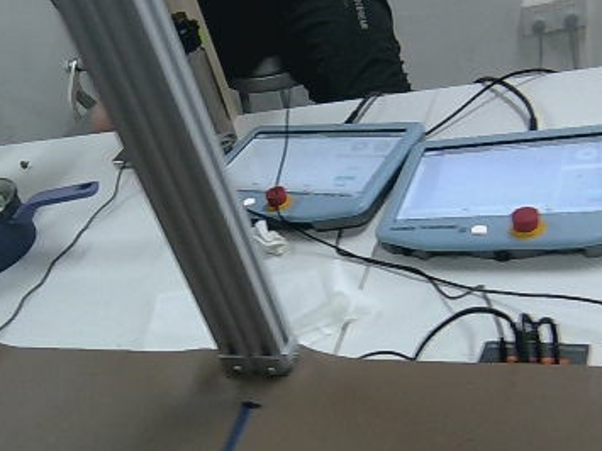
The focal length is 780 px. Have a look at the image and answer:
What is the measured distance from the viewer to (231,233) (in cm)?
58.3

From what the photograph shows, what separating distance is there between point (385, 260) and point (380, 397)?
1.080ft

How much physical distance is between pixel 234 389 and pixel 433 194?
1.331ft

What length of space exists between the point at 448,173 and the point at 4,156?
96.7cm

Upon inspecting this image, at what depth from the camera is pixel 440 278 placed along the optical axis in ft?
2.87

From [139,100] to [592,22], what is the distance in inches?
80.36

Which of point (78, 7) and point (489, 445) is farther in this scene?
point (489, 445)

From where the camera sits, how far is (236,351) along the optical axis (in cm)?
66.2

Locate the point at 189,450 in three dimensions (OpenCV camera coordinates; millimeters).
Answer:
(-91, 184, 626)

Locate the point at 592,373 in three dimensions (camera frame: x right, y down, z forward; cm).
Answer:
(21.2, 10.9, 58.3)

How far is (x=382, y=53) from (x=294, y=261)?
60.4cm

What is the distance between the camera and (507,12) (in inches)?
92.05

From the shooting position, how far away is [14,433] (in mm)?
705

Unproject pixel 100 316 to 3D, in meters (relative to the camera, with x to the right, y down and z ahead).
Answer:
(-0.262, 0.118, 1.005)

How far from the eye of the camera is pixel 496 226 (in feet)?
2.88

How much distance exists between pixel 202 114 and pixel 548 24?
6.528 feet

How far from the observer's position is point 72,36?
51.7 centimetres

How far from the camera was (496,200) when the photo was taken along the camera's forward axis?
916 millimetres

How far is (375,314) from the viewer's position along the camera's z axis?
85.6 cm

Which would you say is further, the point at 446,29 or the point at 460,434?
the point at 446,29

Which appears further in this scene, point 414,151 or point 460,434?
point 414,151

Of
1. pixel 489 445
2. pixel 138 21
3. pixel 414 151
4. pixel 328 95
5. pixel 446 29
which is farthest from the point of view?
pixel 446 29

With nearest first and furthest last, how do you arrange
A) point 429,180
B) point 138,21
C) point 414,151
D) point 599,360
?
1. point 138,21
2. point 599,360
3. point 429,180
4. point 414,151
